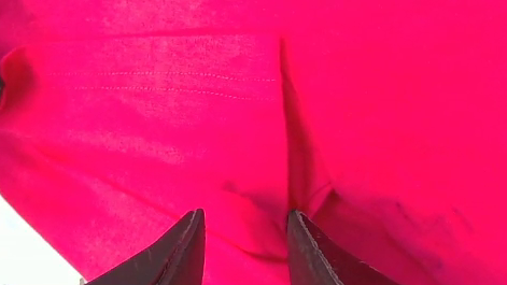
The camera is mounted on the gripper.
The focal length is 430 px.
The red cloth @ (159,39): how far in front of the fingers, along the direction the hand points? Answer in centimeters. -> Estimated 7.2 cm.
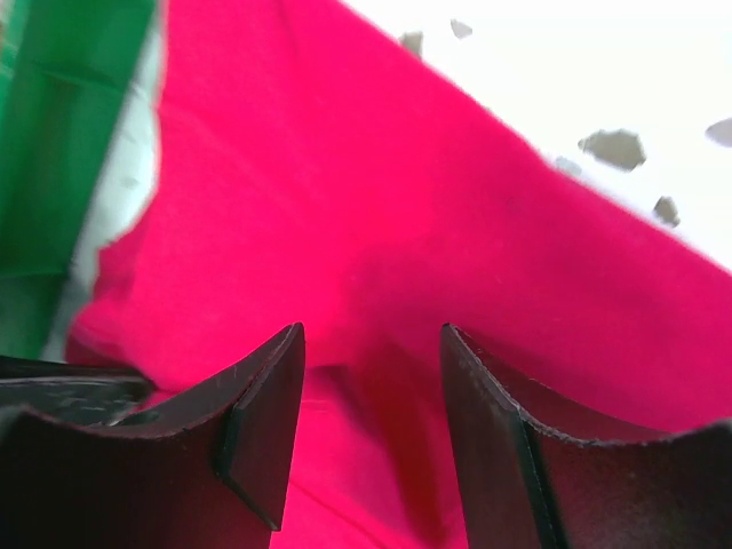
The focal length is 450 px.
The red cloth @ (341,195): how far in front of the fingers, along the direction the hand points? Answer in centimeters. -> Estimated 5.4 cm.
